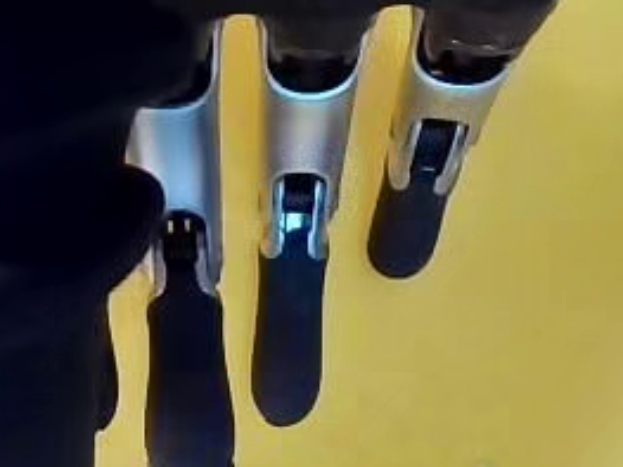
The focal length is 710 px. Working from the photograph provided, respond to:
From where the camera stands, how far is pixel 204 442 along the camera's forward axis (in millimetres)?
128

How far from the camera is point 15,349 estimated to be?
5.0 cm

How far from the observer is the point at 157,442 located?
12.6 cm

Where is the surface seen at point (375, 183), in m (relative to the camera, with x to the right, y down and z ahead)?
(0.012, -0.009, 0.148)

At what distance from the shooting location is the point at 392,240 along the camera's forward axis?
0.149m

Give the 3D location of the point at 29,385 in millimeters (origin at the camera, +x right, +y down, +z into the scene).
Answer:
(-21, 11, 52)

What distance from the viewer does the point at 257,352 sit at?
0.142m

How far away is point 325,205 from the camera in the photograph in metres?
0.135

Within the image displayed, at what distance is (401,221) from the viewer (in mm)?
146

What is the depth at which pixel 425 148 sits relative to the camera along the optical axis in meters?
0.134

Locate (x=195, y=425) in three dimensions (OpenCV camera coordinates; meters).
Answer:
(-0.021, 0.035, 0.126)

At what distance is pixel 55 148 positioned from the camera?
4.9cm
